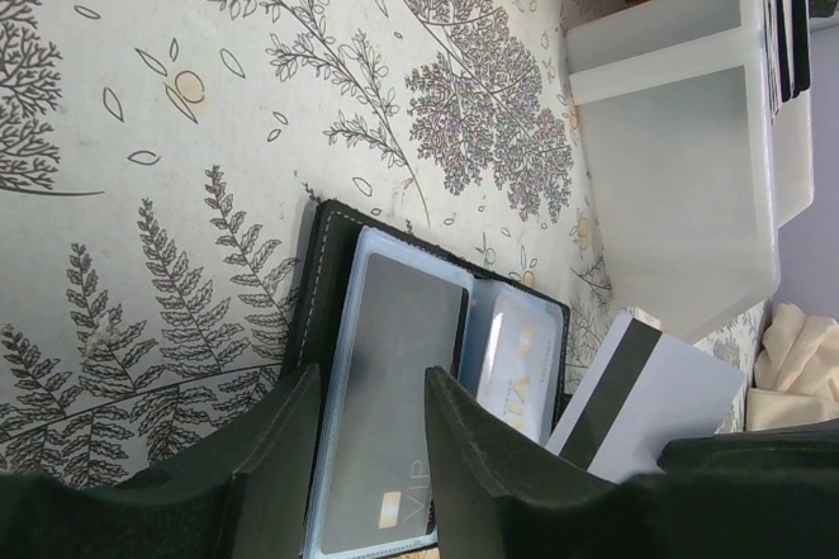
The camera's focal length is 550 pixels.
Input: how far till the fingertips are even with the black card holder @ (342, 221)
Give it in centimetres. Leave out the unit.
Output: 3.6
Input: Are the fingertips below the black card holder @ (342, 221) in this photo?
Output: yes
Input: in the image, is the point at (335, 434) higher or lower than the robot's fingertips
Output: lower
